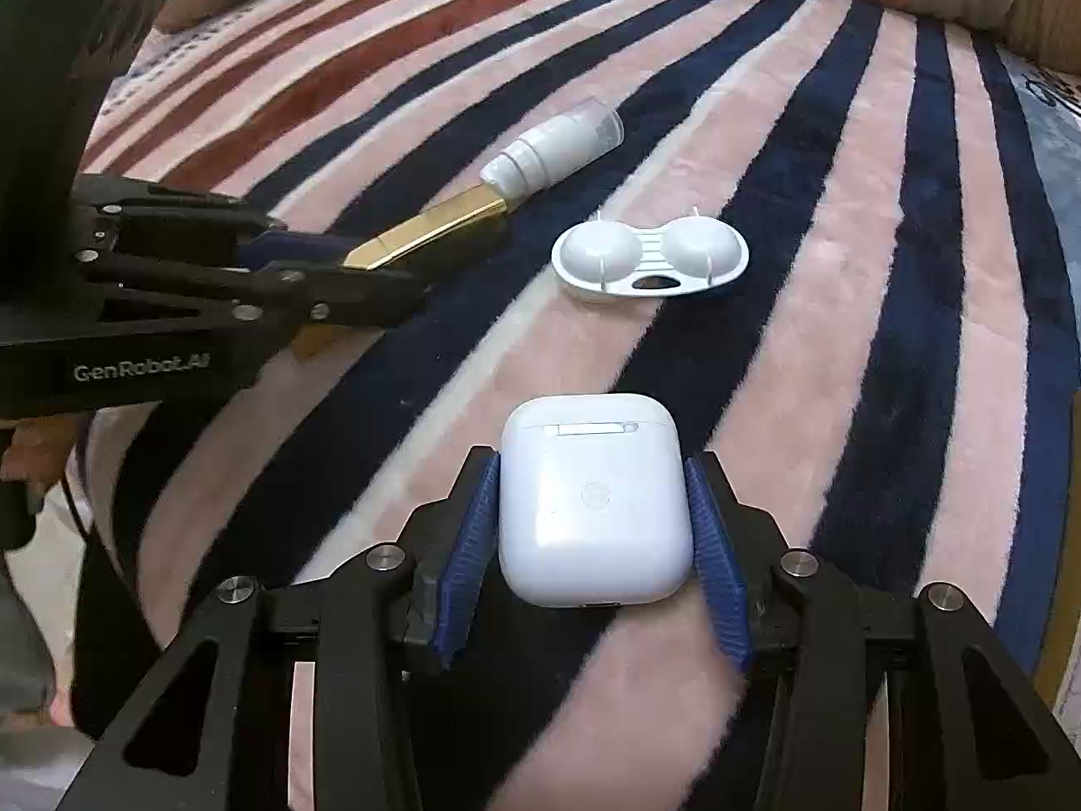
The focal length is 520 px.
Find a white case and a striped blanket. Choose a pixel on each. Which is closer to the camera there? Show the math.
White case: pixel (593, 500), depth: about 10.3 cm
Striped blanket: pixel (950, 228), depth: about 17.4 cm
Depths: 10.3 < 17.4
Closer to the camera: white case
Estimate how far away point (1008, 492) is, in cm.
10.8
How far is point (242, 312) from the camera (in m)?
0.102
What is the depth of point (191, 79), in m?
0.366
